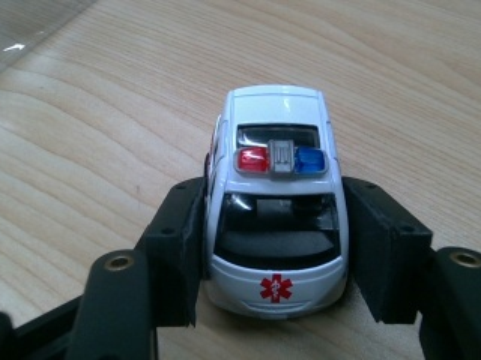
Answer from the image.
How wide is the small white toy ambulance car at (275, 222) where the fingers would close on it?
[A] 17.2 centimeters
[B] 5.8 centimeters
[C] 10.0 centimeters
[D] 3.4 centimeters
D

